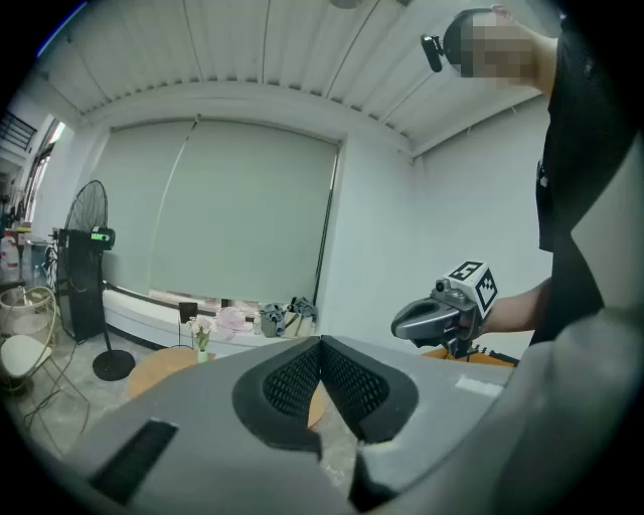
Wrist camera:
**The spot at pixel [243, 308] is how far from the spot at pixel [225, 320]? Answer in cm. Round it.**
Looks like 38 centimeters.

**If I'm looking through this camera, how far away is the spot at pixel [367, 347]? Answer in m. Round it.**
It's about 0.09 meters away.

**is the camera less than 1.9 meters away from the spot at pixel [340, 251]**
Yes.

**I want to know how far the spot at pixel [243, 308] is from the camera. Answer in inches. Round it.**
64 inches, roughly.

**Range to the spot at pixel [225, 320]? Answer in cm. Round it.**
It's about 124 centimeters away.

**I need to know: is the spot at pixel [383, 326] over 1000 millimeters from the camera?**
Yes.

